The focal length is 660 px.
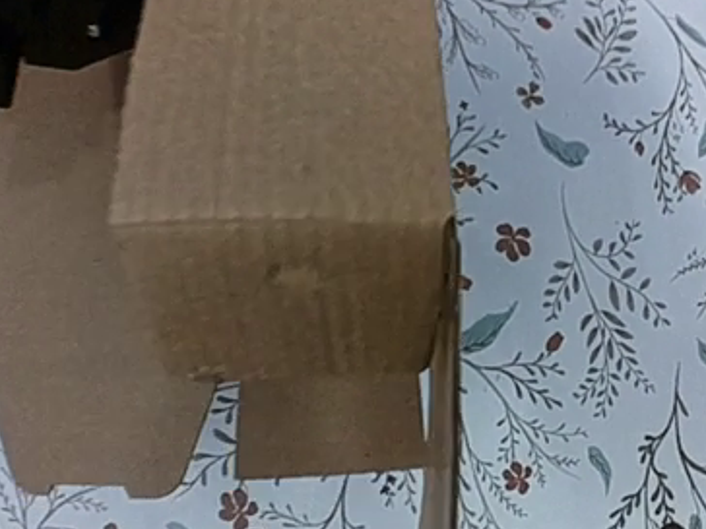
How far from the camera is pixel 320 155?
0.355 ft

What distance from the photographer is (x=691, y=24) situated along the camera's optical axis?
290 millimetres

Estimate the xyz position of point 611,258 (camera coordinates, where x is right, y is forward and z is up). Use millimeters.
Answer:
(116, 282, 2)

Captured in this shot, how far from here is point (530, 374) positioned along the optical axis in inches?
10.95

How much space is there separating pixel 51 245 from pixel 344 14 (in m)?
0.16

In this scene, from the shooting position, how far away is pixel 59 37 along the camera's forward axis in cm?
17.3

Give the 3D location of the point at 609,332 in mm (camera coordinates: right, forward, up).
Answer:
(114, 279, -31)

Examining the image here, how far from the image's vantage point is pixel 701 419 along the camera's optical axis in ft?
0.90

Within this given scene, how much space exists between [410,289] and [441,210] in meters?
0.02

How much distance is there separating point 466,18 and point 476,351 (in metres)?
0.15

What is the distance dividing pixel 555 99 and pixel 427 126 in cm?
20.1

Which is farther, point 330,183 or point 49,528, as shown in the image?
point 49,528

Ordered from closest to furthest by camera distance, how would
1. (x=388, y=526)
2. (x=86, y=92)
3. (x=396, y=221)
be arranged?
(x=396, y=221)
(x=86, y=92)
(x=388, y=526)

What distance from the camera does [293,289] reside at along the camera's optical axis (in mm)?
114

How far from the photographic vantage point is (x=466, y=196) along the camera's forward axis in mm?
284

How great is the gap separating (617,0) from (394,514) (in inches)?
10.45

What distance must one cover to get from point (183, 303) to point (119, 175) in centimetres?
2.5

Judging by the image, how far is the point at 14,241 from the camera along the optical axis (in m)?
0.22

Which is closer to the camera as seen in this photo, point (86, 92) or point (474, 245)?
point (86, 92)

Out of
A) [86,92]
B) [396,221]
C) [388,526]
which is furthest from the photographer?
[388,526]

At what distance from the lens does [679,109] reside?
0.29m

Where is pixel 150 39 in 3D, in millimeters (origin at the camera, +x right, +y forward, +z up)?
(-39, 116, 41)
